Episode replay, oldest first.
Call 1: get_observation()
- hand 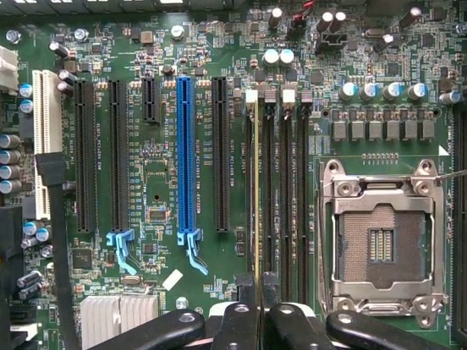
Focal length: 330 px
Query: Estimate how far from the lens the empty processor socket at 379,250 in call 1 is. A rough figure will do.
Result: 198 millimeters.
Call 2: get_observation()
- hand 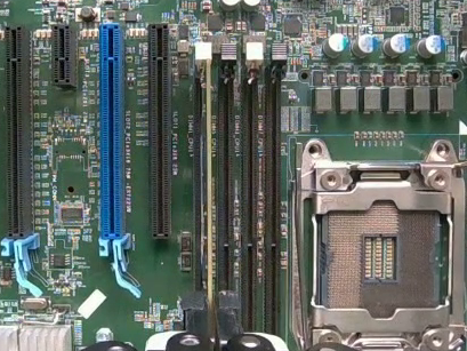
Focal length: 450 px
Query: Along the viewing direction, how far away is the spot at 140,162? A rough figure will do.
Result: 194 millimeters.
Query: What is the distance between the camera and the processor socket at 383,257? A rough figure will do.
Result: 207 millimeters.
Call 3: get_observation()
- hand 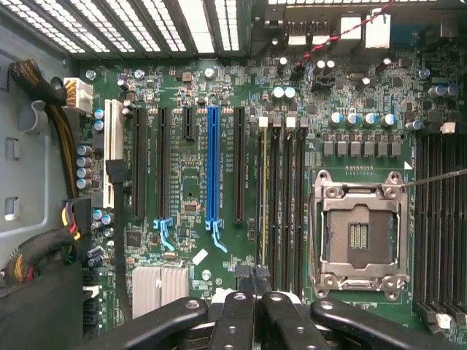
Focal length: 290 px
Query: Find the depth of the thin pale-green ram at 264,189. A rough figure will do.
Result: 229 millimeters.
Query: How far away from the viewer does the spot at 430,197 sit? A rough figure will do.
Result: 224 millimeters.
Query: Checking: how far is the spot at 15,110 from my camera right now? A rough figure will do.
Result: 185 millimeters.
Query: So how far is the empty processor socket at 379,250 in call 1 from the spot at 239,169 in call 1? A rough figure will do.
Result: 97 millimeters.
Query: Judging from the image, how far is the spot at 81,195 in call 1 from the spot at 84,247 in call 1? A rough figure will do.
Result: 33 millimeters.
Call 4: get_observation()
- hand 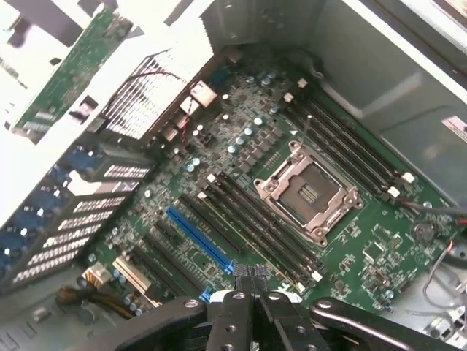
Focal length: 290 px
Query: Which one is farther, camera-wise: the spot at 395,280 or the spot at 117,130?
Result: The spot at 395,280.
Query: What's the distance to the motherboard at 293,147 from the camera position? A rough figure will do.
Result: 311 millimeters.
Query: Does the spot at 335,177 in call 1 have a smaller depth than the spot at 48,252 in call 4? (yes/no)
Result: Yes.
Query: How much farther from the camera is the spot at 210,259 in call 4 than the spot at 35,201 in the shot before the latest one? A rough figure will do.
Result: 115 millimeters.
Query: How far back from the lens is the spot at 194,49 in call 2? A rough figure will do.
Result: 193 millimeters.
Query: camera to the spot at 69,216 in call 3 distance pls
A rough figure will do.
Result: 205 millimeters.
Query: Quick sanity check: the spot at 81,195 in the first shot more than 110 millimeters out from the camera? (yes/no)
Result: Yes.
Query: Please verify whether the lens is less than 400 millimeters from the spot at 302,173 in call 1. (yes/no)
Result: Yes.
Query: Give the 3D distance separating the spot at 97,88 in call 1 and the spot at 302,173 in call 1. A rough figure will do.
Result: 135 millimeters.
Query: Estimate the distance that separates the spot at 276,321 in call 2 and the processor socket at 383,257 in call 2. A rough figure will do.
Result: 54 millimeters.
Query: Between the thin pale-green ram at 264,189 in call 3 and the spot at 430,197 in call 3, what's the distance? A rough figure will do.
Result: 132 millimeters.
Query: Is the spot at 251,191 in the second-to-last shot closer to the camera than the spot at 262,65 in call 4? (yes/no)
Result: Yes.
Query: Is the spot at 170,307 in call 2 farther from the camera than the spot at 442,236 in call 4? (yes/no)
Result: No.
